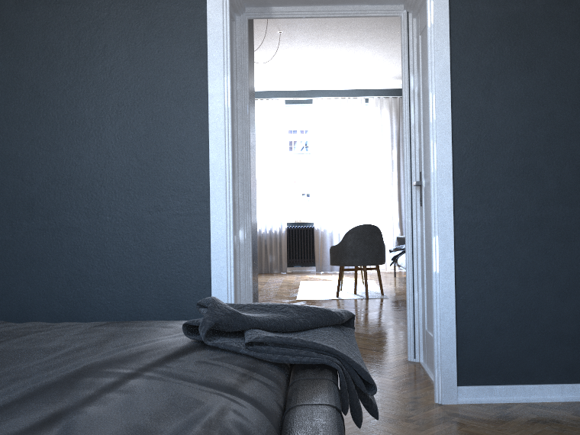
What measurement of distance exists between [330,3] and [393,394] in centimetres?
235

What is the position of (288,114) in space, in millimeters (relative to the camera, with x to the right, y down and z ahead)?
(-17, -1712, 11182)

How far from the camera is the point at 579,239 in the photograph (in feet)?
10.6

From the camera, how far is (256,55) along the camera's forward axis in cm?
875

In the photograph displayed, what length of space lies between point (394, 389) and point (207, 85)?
183 cm

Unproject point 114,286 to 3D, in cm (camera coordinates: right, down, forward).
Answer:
(-85, 33, 334)

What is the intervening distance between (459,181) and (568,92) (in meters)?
0.69

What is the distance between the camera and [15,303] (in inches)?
132

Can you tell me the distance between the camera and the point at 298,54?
8725 mm

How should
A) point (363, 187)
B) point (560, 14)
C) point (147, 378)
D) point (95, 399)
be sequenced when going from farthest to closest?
point (363, 187) → point (560, 14) → point (147, 378) → point (95, 399)

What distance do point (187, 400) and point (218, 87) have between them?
2280 millimetres

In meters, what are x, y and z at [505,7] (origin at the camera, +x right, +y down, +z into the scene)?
(1.06, -1.03, 3.25)

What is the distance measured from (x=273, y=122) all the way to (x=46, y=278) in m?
7.72

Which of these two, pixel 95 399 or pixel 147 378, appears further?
pixel 147 378

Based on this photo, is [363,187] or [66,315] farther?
[363,187]

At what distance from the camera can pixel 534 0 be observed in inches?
128

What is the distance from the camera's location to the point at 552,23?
10.6 ft

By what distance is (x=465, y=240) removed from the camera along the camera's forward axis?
327 cm

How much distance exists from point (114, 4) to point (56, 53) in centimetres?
37

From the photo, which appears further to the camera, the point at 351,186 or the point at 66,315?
the point at 351,186

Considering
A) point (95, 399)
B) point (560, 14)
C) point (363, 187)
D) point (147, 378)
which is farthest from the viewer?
point (363, 187)

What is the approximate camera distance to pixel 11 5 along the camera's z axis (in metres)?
3.35

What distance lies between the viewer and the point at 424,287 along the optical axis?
4.00m
